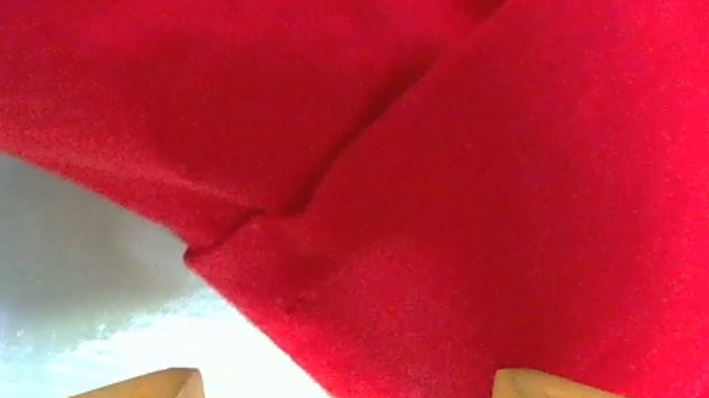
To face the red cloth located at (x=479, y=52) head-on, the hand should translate two centimetres right and four centimetres up.
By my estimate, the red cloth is nine centimetres from the camera.
